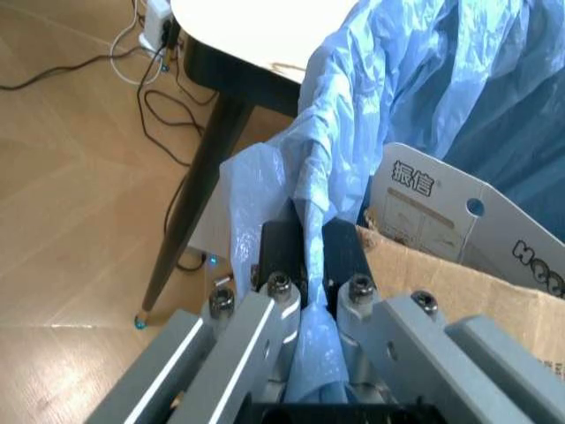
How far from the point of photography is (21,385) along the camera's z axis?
0.65m

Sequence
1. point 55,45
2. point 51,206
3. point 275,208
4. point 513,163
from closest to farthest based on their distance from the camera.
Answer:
1. point 275,208
2. point 513,163
3. point 51,206
4. point 55,45

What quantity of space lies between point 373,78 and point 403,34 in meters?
0.03

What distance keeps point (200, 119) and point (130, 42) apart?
35.0cm

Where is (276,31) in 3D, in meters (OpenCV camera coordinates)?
(-0.004, -0.119, 0.247)

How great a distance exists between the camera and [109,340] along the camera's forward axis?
75.3cm

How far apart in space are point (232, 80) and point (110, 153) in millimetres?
842

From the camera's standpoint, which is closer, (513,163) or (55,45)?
(513,163)

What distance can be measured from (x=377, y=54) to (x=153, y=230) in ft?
2.95

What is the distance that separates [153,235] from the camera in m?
0.90

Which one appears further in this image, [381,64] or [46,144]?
[46,144]

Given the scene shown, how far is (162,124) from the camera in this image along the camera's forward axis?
1.06 m

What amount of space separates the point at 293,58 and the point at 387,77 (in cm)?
11.5

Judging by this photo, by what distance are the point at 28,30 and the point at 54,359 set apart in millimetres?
816

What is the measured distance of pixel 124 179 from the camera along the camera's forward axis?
0.92 metres

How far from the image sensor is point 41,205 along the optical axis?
78.9 cm

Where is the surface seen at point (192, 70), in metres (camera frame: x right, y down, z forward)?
(-0.080, -0.097, 0.256)

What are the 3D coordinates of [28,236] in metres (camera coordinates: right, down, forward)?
(-0.671, 0.045, 0.750)

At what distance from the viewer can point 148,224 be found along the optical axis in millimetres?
906

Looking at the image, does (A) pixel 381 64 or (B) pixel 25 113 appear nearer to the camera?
(A) pixel 381 64

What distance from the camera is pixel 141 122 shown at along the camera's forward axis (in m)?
1.02

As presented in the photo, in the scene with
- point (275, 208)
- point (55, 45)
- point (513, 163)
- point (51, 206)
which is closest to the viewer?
point (275, 208)

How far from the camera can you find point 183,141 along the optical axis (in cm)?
107.0
